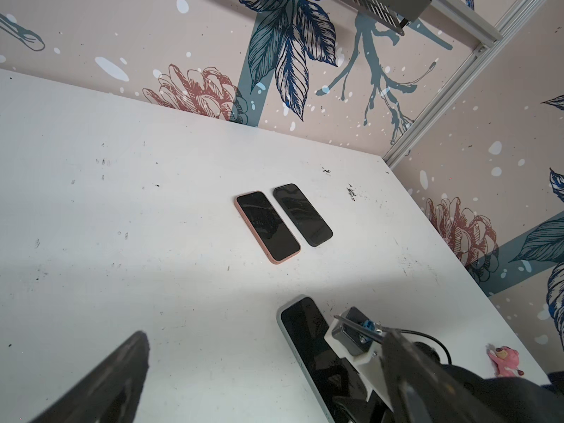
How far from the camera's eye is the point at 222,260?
38.2 centimetres

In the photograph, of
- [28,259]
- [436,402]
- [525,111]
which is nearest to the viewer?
[436,402]

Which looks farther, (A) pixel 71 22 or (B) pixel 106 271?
(A) pixel 71 22

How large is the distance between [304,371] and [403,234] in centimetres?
46.5

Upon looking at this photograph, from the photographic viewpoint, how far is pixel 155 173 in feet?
1.40

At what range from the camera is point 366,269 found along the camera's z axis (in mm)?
519

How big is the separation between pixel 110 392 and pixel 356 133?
0.89m

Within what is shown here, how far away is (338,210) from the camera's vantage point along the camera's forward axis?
0.61 meters

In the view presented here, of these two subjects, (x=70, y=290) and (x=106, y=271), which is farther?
(x=106, y=271)

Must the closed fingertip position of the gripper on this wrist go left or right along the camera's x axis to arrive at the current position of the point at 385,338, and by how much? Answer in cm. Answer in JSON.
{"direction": "right", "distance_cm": 4.8}

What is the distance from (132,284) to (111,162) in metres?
0.22

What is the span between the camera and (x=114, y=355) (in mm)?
75

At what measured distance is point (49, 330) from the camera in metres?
0.24

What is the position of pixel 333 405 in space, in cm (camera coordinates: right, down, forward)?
(6.6, 23.6, 32.2)

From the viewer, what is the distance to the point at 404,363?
0.276ft

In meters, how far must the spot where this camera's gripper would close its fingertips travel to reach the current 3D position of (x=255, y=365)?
0.26

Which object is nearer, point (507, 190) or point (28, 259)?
point (28, 259)

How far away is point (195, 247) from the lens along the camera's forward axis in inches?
14.76

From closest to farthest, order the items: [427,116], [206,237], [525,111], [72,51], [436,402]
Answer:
1. [436,402]
2. [206,237]
3. [72,51]
4. [525,111]
5. [427,116]

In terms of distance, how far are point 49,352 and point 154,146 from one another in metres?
0.35

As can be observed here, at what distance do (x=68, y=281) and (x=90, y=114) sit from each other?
0.34 meters

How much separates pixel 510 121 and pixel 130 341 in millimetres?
917

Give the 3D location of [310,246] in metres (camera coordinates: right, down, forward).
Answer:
(0.055, 0.065, 0.487)

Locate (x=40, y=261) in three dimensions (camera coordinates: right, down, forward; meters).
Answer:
(-0.297, 0.057, 0.270)

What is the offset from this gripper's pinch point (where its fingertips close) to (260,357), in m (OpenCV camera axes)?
(-0.021, 0.134, 0.226)

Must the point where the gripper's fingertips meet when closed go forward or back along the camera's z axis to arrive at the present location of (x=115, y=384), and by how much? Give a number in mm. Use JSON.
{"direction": "back", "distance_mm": 23}

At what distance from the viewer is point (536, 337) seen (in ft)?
2.05
